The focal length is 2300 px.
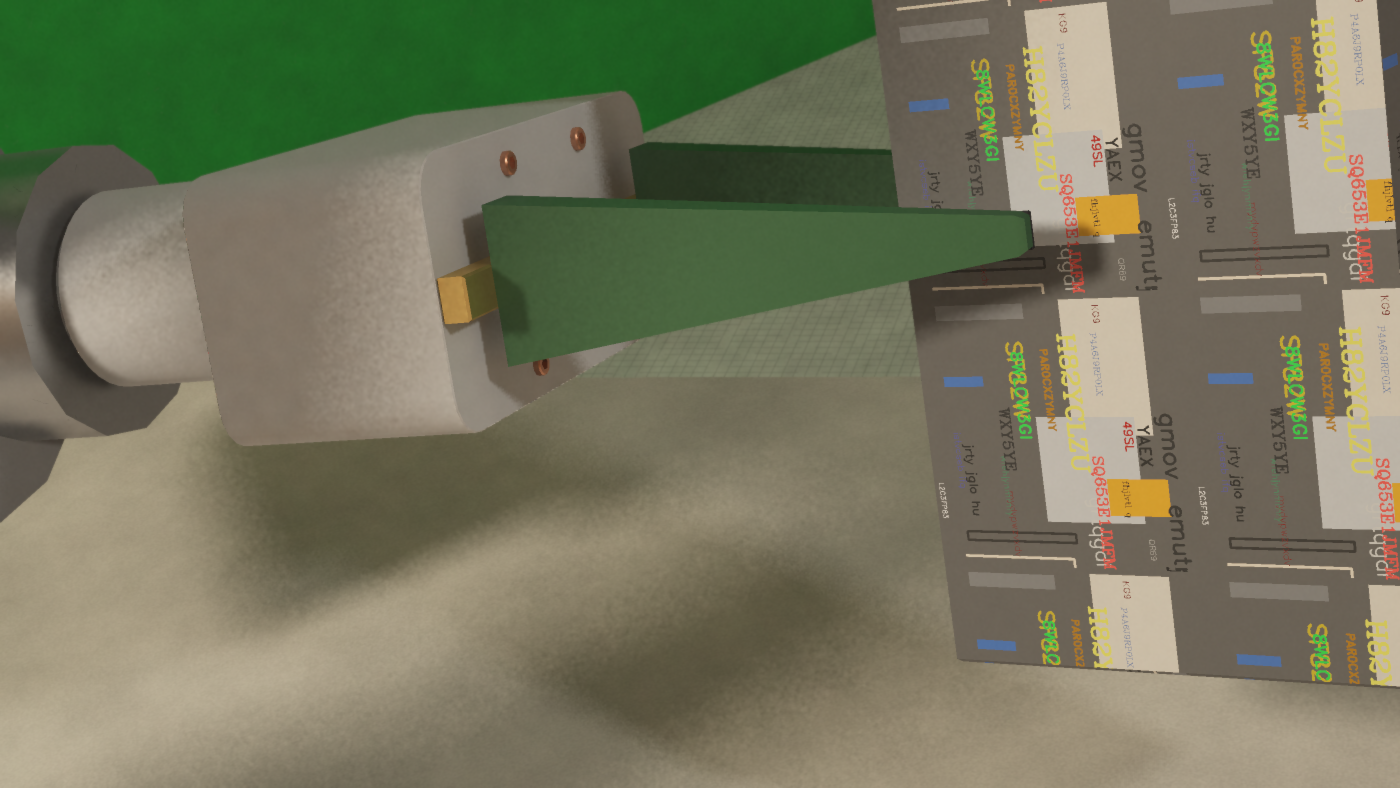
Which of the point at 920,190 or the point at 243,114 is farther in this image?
the point at 243,114

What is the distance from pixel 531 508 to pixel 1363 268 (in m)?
0.29

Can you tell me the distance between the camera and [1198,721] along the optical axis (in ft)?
1.67

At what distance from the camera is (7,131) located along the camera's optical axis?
2.43m

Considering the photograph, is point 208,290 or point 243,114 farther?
point 243,114

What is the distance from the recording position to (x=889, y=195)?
1.568ft

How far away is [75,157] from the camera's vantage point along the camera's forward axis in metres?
0.51

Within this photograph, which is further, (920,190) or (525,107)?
(525,107)

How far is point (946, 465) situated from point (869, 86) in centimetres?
244.7

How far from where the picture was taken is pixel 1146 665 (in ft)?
1.42

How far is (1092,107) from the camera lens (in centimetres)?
40.9

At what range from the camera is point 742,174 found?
48.9cm

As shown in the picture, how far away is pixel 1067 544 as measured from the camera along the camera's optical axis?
43.4 centimetres

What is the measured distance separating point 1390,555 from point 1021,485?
7.0cm

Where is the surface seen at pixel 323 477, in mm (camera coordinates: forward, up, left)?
(664, -24, 109)

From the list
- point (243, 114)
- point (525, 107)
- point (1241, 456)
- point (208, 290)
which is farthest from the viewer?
point (243, 114)

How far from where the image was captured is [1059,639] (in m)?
0.44

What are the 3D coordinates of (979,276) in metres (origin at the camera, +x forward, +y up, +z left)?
(0.430, 0.022, -0.052)

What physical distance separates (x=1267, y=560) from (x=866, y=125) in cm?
237.4

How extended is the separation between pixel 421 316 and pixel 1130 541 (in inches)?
5.45

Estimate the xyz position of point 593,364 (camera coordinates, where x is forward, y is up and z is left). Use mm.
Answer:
(488, 6, 23)

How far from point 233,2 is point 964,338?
7.186ft

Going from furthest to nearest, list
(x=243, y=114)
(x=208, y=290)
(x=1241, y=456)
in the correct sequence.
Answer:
1. (x=243, y=114)
2. (x=208, y=290)
3. (x=1241, y=456)
